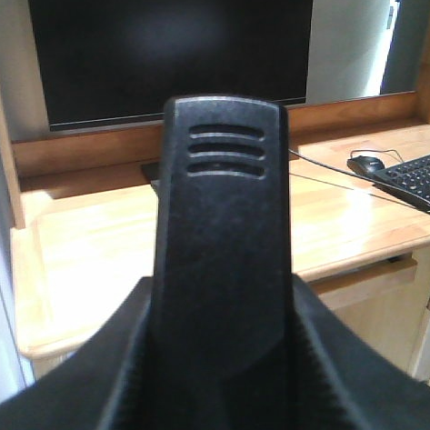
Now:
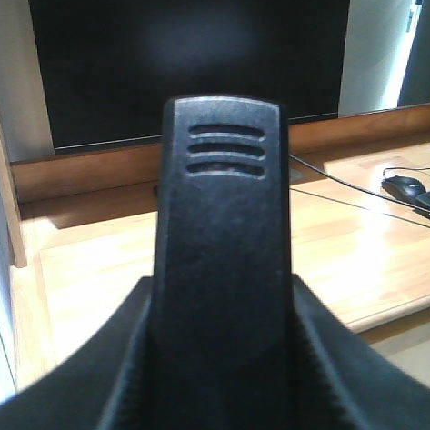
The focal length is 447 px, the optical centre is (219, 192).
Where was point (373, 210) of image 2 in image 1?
[336, 184]
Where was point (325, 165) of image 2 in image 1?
[300, 147]
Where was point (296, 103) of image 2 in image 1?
[266, 89]
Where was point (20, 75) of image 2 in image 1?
[20, 64]
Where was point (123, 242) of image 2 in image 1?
[111, 209]
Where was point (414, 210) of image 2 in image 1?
[373, 184]
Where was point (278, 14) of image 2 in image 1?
[248, 8]
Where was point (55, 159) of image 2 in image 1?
[51, 139]
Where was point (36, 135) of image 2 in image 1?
[35, 118]
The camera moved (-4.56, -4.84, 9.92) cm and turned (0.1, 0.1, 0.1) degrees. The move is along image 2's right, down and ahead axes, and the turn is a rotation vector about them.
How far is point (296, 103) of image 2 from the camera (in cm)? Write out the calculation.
In image 1: (266, 89)
Lens distortion: small
Corrected for the turn = (266, 89) rotated by (-0.1, -0.1, -0.1) degrees = (265, 90)
Parallax in x = 265 − 296 = -31 px
Pixels from centre = 265 − 219 = 46 px
Depth = (focal length × move right − pixels from centre × move ahead) / parallax = (447 × (-4.56) − 46 × 9.92) / (-31) = (-2038.32 − 456.32) / (-31) = -2494.64 / (-31) = 80.5 cm
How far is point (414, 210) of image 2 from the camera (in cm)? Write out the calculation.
In image 1: (373, 184)
Lens distortion: small
Corrected for the turn = (373, 184) rotated by (-0.1, -0.1, -0.1) degrees = (372, 185)
Parallax in x = 372 − 414 = -42 px
Pixels from centre = 372 − 219 = 153 px
Depth = (focal length × move right − pixels from centre × move ahead) / parallax = (447 × (-4.56) − 153 × 9.92) / (-42) = (-2038.32 − 1517.76) / (-42) = -3556.08 / (-42) = 84.7 cm
